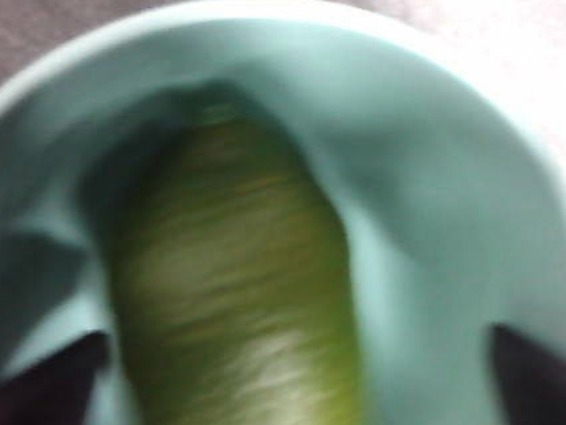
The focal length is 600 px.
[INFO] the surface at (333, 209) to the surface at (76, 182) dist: 2.0 inches
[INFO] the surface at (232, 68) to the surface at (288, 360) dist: 2.1 inches
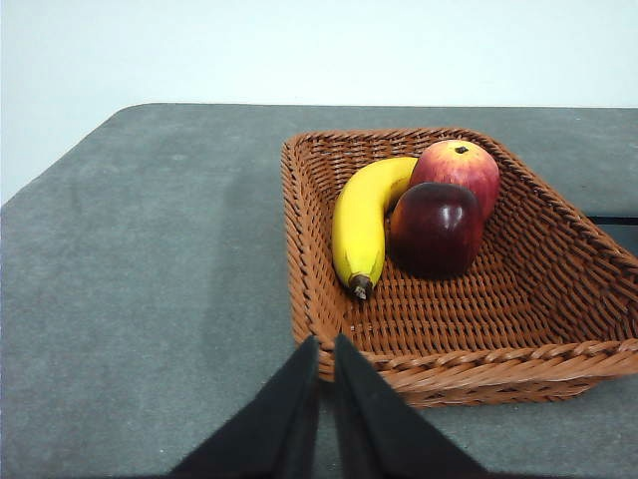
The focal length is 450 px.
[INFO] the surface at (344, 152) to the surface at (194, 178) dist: 6.6 inches
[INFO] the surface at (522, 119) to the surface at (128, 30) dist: 22.8 inches
